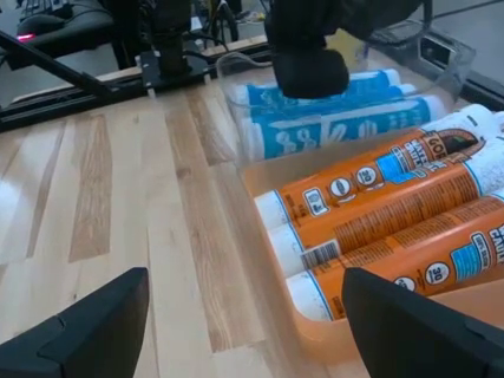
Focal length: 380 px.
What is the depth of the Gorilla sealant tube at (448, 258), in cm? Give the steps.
Physical span ≈ 4.6 cm
Edges: (432, 218), (458, 281)
Span in the image = √((458 - 432)² + (281 - 218)²) = 68 px
Distance = focal length · physical span / span in the image = 380 · 4.6 / 68 = 25.7 cm
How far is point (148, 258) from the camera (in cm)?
39.9
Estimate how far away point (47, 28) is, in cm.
107.0
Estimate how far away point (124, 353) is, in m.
0.085
